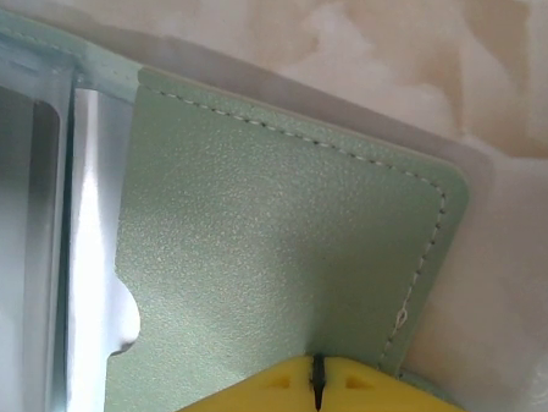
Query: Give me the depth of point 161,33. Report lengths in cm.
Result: Depth: 8.7 cm.
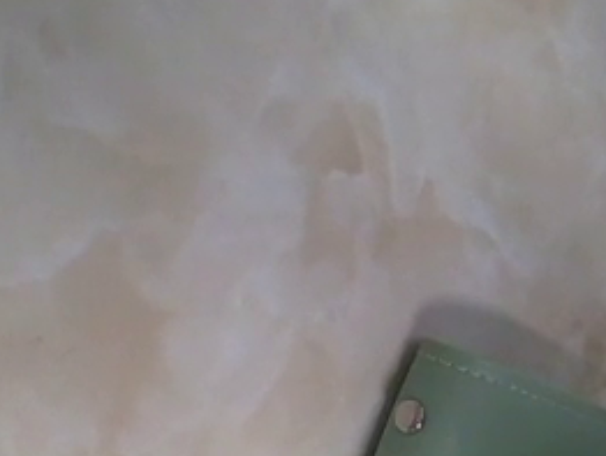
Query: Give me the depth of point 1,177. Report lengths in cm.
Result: Depth: 13.2 cm.
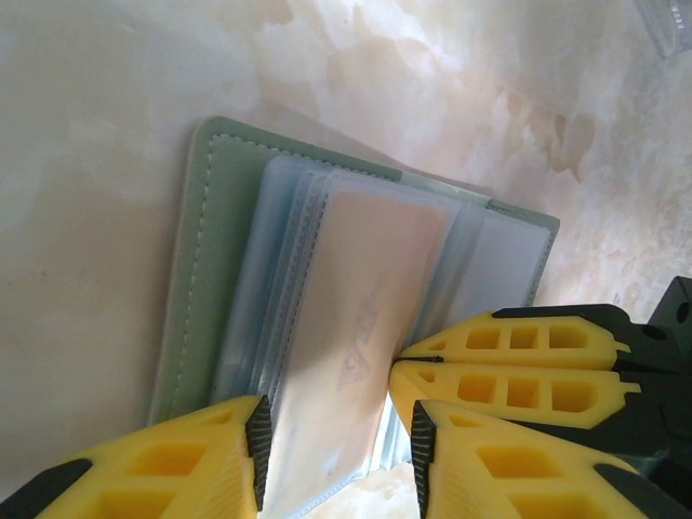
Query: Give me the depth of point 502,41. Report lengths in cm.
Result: Depth: 12.9 cm.
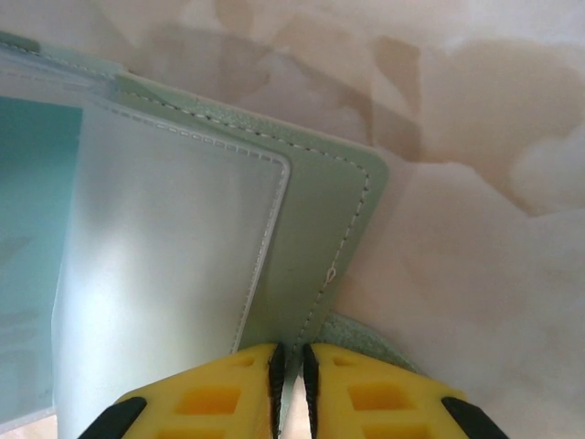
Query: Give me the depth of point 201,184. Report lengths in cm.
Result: Depth: 8.4 cm.
